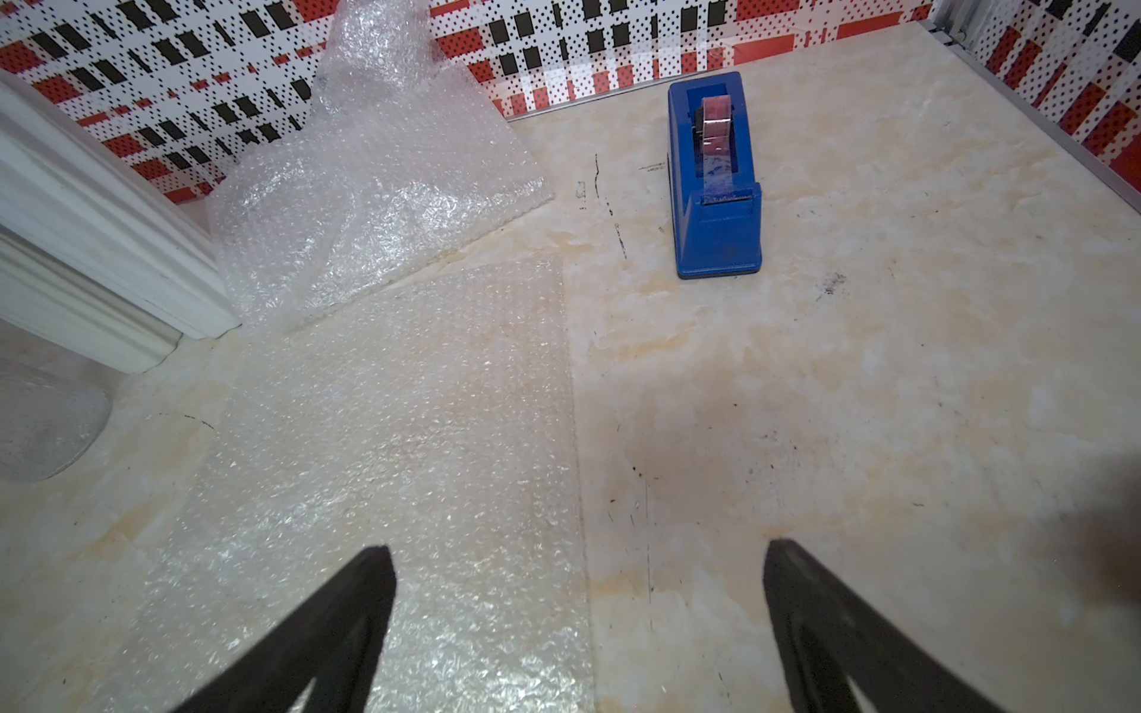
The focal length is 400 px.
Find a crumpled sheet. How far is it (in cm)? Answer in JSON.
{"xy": [369, 185], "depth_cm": 35.9}
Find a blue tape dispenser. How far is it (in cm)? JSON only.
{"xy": [717, 179], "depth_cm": 28.7}
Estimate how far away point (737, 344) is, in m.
0.285
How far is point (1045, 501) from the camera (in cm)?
20.6
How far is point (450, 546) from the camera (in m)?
0.253
